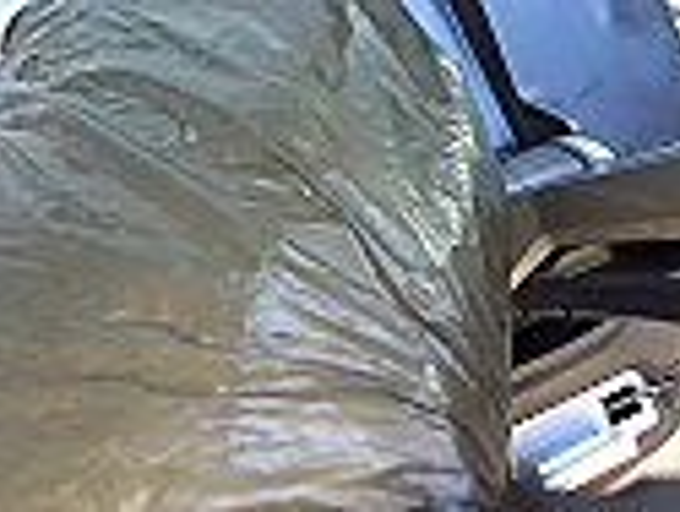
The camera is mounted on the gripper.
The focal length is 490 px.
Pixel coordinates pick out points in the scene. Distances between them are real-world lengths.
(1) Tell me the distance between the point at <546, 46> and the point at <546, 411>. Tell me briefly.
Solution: 36.9 centimetres
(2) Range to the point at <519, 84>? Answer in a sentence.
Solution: I'd say 49.0 centimetres.
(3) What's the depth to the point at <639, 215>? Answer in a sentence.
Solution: Its depth is about 20.0 centimetres.
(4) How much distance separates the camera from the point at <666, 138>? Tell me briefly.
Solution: About 51.0 centimetres.
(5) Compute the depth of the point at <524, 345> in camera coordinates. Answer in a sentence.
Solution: The depth is 45.1 centimetres.
